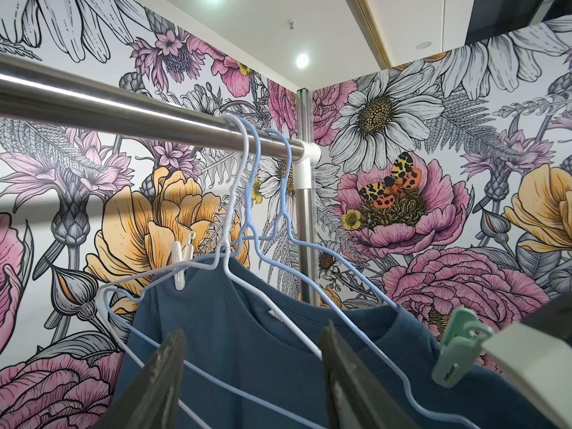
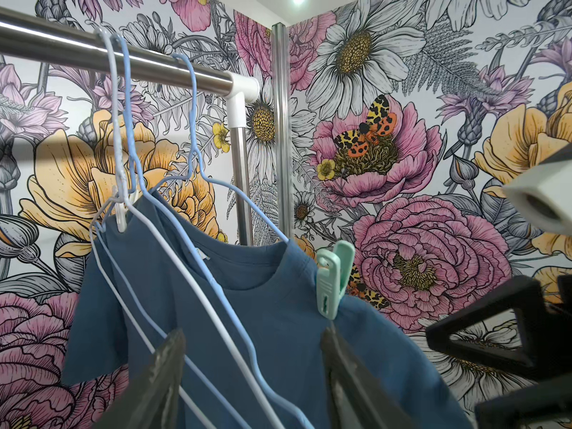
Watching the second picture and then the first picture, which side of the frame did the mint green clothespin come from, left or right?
left
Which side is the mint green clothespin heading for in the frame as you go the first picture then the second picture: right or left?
left
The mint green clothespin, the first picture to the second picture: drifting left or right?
left
